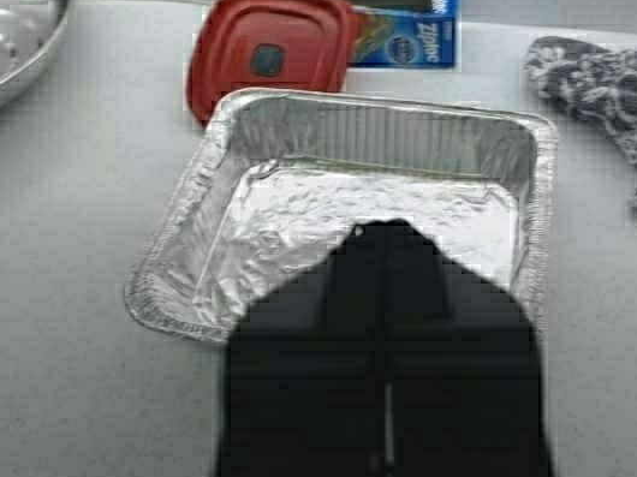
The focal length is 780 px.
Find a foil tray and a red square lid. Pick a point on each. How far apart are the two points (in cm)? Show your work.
Foil tray: at (290, 168), depth: about 62.7 cm
Red square lid: at (268, 35), depth: about 66.7 cm
Offset in the image plane: about 12.0 cm
Depth offset = 66.7 - 62.7 = 4.0 cm
Straight-line distance = sqrt(offset in the image plane^2 + depth offset^2) = sqrt(12.0^2 + 4.0^2) = 12.6 cm
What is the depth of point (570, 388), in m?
0.488
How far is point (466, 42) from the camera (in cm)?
72.2
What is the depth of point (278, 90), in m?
0.612
